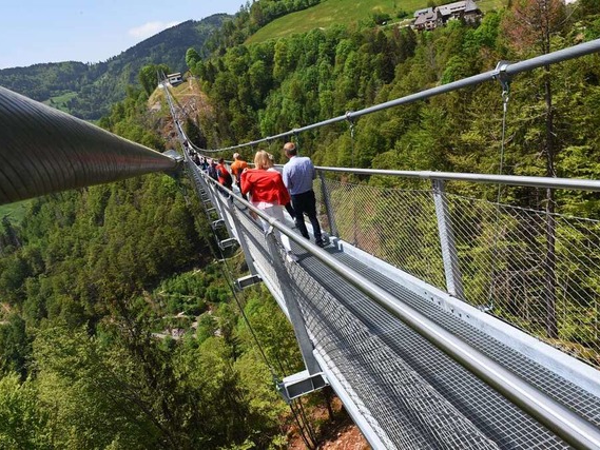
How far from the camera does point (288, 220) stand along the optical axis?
314 inches

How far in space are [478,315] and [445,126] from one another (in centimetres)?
2557

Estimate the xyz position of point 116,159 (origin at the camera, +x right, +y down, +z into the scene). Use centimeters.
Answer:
(-56, -20, 144)

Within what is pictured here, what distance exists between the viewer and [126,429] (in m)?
17.8

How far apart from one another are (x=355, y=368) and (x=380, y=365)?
18cm

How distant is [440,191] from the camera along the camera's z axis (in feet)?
12.0

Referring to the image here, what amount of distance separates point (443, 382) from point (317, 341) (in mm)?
1030

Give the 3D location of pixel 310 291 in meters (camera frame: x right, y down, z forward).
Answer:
(0.08, 0.51, 3.63)

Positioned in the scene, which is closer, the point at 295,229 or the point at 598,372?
the point at 598,372

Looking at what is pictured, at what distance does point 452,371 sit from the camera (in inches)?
125

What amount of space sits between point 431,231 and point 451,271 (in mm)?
908

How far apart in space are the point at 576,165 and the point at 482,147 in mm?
5748

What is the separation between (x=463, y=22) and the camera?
71016 millimetres

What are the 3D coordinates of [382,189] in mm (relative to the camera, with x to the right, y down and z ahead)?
(880, -384, 5107)

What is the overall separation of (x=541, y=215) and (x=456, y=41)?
58.0 meters

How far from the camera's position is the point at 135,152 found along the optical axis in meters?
2.25

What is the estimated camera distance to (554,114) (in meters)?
13.2

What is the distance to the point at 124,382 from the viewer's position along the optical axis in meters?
18.3

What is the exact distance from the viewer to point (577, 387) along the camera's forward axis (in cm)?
277

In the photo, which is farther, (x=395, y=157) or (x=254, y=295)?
(x=254, y=295)

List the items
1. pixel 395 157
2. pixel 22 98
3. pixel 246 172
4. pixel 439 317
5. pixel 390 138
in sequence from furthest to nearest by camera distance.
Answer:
1. pixel 390 138
2. pixel 395 157
3. pixel 246 172
4. pixel 439 317
5. pixel 22 98

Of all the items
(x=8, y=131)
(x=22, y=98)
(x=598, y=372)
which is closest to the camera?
(x=8, y=131)

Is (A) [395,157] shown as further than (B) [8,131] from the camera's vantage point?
Yes
